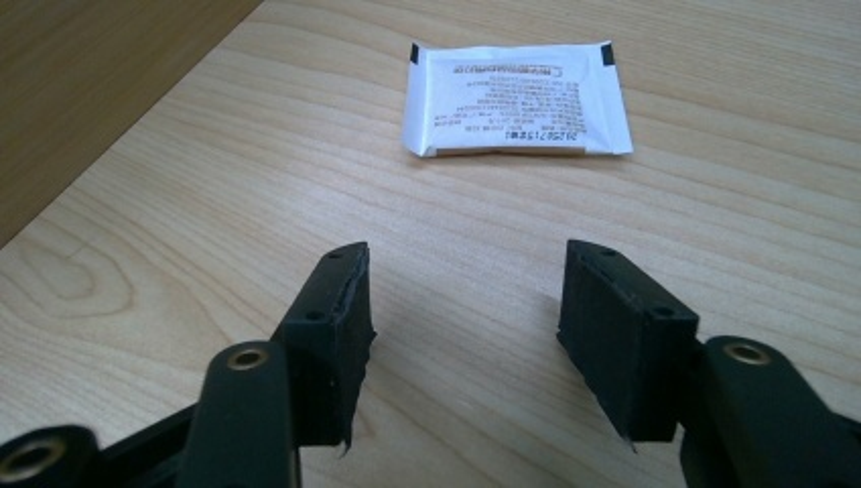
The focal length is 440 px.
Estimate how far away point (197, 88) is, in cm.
16.1
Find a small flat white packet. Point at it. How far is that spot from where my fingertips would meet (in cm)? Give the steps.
Where the fingertips would meet: pixel (464, 269), depth ≈ 11.2 cm
Small flat white packet: pixel (516, 98), depth ≈ 13.8 cm
Forward = object depth - fingertip depth = 13.8 - 11.2 = 2.6 cm
Right of the fingertips ≈ 1.8 cm
Down from the fingertips ≈ -5.2 cm
Straight-line distance = √(forward² + right² + down²) = √(2.6² + 1.8² + (-5.2)²) = 6.1 cm
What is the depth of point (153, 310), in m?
0.119
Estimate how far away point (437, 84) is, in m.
0.144
